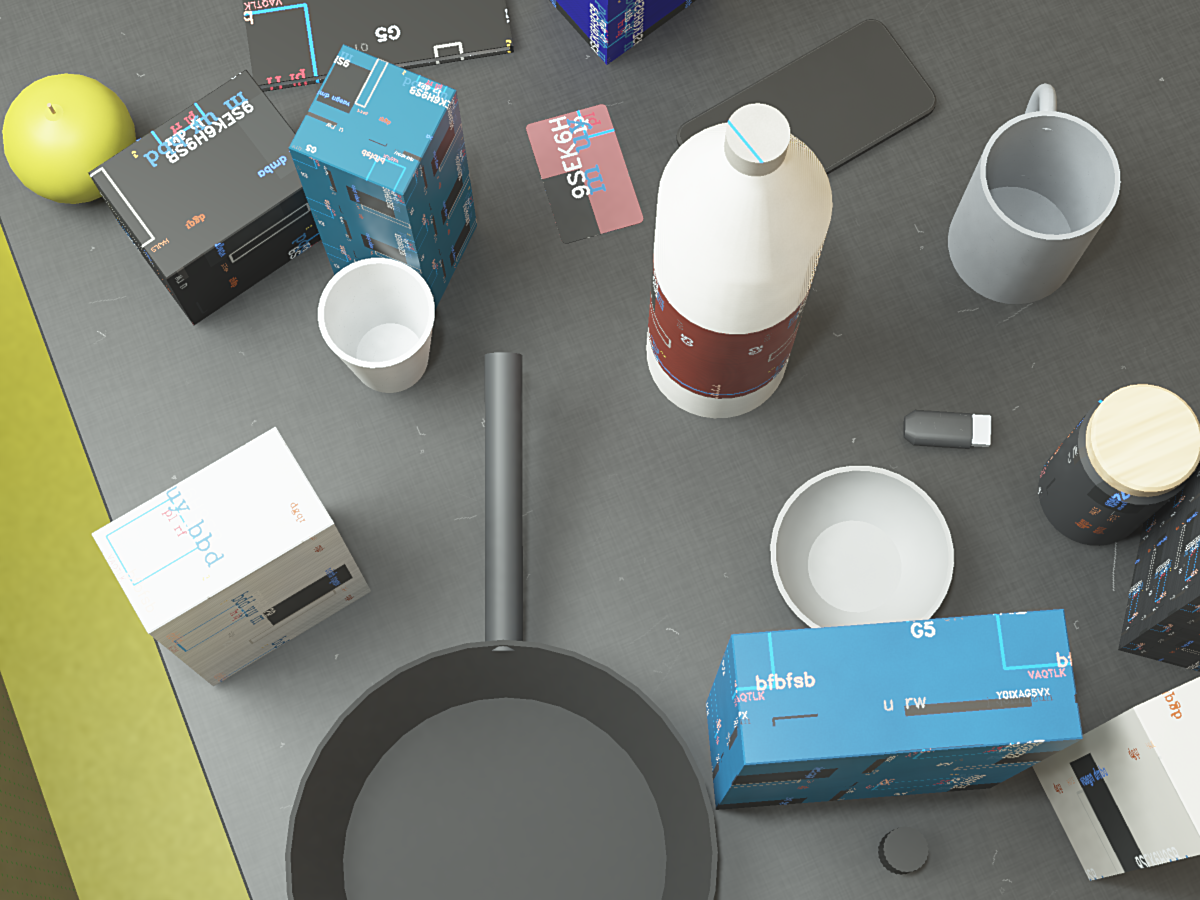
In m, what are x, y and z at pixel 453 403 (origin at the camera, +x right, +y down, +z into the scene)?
(-0.090, -0.029, 1.179)

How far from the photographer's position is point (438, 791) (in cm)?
110.9

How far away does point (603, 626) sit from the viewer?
44.90 inches

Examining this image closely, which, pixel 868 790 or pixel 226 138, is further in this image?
pixel 226 138

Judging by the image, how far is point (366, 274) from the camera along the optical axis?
3.704 feet

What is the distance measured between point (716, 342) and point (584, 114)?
0.842ft

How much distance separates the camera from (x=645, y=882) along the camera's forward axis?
109.5 centimetres

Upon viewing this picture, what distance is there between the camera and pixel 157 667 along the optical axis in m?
2.046

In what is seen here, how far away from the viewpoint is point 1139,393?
3.444 feet

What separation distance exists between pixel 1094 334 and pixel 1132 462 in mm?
173

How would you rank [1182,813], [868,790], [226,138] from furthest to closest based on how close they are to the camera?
1. [226,138]
2. [868,790]
3. [1182,813]

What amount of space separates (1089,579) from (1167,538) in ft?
0.245

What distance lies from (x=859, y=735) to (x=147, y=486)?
490 mm

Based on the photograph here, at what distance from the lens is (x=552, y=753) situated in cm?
111.5

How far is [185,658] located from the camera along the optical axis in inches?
41.08

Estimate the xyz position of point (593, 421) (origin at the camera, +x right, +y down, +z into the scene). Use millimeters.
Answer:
(-4, -18, 1176)

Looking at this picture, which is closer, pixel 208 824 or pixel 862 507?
pixel 862 507

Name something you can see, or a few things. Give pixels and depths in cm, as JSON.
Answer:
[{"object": "bottle", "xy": [734, 261], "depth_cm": 94.4}, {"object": "box", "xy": [233, 560], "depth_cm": 97.5}]
